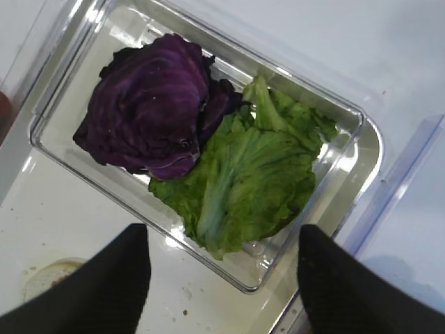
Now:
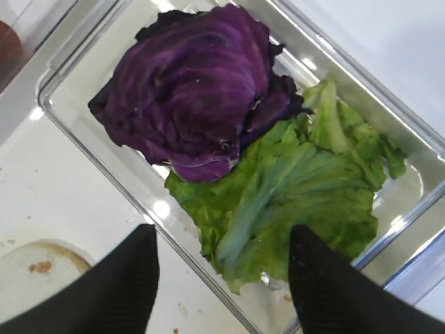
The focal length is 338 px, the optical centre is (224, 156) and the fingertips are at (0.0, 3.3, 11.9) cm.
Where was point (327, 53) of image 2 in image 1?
[251, 56]
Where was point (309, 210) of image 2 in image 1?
[264, 180]
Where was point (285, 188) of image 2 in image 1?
[242, 168]
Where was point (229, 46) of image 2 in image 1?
[172, 66]
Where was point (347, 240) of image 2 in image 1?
[296, 196]
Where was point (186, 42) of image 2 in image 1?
[138, 70]
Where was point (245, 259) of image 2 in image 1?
[223, 232]
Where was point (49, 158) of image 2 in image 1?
[50, 190]
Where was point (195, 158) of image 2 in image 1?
[165, 160]
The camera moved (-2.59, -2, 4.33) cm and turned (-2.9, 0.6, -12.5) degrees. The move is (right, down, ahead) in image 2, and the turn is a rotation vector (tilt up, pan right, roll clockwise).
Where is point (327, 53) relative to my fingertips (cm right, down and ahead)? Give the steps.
Match in image 1: (251, 56)
Lens distortion: small
With the camera's turn undone = (251, 56) rotated by (2.9, -0.6, 12.5) degrees = (271, 45)
Shift in x = 271 − 327 = -56 px
Pixels from centre = 271 − 224 = 47 px
Depth = (focal length × move right − pixels from centre × move ahead) / shift = (338 × (-2.59) − 47 × 4.33) / (-56) = (-875.42 − 203.51) / (-56) = -1078.93 / (-56) = 19.3 cm
Right of the camera = (x − centre x) × depth / focal length = (327 − 224) × 19.3 / 338 = 5.9 cm
Down from the camera = (y − centre y) × depth / focal length = (53 − 156) × 19.3 / 338 = -5.9 cm
Offset = (right, down, depth) − fingertips = (5.9, -5.9, 19.3) − (0.0, 3.3, 11.9) = (5.9, -9.2, 7.4) cm
Would the fingertips close on that exact spot? no
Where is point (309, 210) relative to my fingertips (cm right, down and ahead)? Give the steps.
Match in image 1: (264, 180)
Lens distortion: small
With the camera's turn undone = (264, 180) rotated by (2.9, -0.6, 12.5) degrees = (256, 171)
Shift in x = 256 − 309 = -53 px
Pixels from centre = 256 − 224 = 32 px
Depth = (focal length × move right − pixels from centre × move ahead) / shift = (338 × (-2.59) − 32 × 4.33) / (-53) = (-875.42 − 138.56) / (-53) = -1013.98 / (-53) = 19.1 cm
Right of the camera = (x − centre x) × depth / focal length = (309 − 224) × 19.1 / 338 = 4.8 cm
Down from the camera = (y − centre y) × depth / focal length = (210 − 156) × 19.1 / 338 = 3.1 cm
Offset = (right, down, depth) − fingertips = (4.8, 3.1, 19.1) − (0.0, 3.3, 11.9) = (4.8, -0.2, 7.2) cm
Would the fingertips close on that exact spot? no
